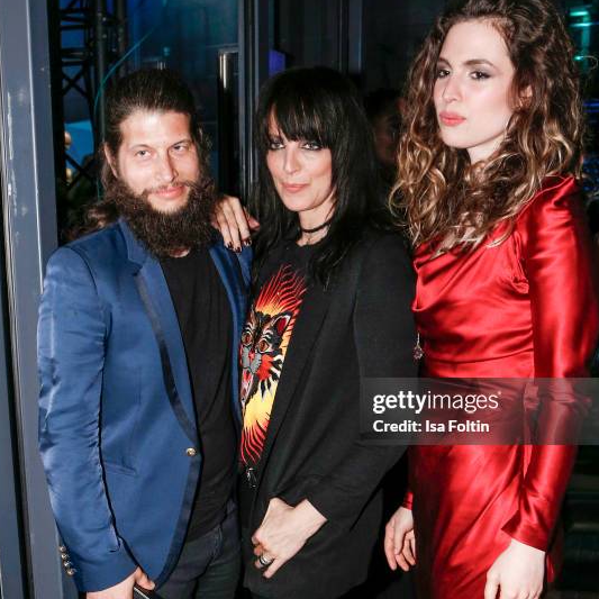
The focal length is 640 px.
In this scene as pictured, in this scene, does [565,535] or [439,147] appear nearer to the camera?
[439,147]

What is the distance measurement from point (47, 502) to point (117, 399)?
399 millimetres

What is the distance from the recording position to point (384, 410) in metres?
1.36

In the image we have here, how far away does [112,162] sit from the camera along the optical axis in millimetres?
1495

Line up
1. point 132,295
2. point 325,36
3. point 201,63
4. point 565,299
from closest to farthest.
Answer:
point 565,299 < point 132,295 < point 325,36 < point 201,63

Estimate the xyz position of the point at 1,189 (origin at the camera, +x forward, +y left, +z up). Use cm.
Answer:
(146, 68, 25)

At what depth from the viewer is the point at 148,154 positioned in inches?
57.3

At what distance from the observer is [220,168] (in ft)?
8.95

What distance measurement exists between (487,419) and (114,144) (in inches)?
40.8

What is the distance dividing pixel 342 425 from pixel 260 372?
230mm

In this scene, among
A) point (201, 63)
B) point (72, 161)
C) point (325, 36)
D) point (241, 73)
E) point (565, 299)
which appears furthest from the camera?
point (201, 63)

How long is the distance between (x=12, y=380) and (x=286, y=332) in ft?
2.18

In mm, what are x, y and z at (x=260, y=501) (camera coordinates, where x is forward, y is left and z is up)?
(1433, 88, -452)

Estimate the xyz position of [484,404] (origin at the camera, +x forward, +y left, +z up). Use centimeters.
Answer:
(135, -39, -22)

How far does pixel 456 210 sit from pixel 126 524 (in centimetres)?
100

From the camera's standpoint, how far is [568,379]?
3.72ft

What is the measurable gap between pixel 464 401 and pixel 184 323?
65 centimetres

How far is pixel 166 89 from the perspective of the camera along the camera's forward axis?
1457mm

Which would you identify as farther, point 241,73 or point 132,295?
point 241,73

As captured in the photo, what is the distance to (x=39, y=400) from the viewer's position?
1299mm

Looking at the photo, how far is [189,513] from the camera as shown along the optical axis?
1426 millimetres

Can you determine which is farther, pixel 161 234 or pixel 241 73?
pixel 241 73

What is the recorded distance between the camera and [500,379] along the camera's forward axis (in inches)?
51.7
